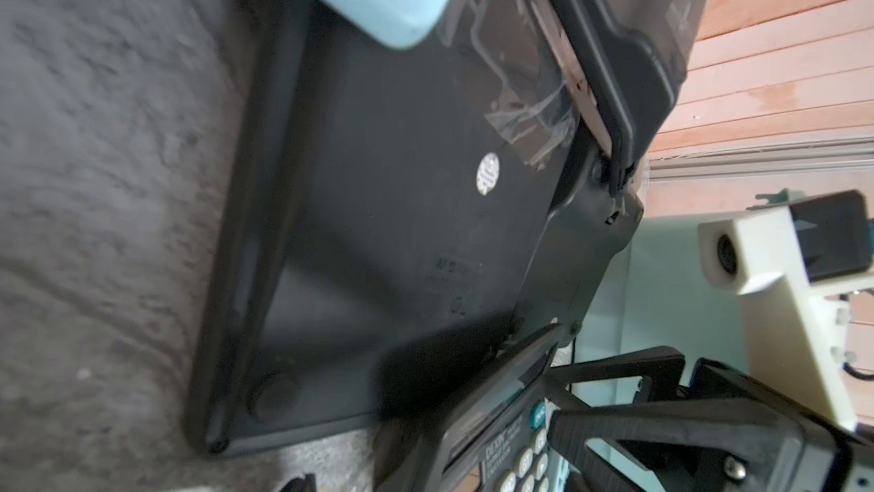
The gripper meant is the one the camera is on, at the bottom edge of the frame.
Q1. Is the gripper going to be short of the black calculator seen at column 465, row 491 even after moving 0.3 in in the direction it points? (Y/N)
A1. Y

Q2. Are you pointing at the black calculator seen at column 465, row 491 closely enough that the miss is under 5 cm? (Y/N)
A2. Y

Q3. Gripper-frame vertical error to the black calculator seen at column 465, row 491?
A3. 1.1 in down

